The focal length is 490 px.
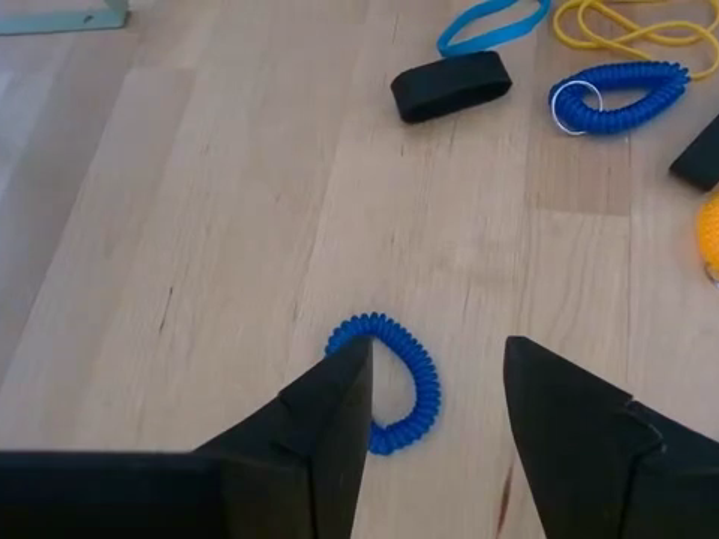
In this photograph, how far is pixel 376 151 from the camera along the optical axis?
0.244 meters

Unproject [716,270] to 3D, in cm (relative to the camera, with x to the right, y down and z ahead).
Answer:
(14.6, 0.0, 18.8)

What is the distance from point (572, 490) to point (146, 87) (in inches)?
12.00

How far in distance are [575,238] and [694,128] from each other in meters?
0.079

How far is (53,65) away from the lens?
314mm

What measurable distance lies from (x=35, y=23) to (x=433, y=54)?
0.267 m

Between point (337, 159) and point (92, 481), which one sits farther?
point (337, 159)

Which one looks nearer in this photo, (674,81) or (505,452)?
(505,452)

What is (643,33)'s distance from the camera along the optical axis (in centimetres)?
23.3

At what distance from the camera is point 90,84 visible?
0.991 ft

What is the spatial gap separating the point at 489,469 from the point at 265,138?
0.635 ft

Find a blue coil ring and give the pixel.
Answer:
(400, 385)

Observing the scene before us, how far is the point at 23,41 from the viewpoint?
1.076 ft

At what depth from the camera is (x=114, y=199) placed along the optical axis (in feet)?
0.880

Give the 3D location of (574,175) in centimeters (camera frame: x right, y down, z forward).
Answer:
(9.9, -4.3, 21.7)

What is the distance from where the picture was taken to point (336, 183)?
0.243 meters

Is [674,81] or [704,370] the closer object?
[704,370]

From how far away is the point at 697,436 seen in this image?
0.198 feet
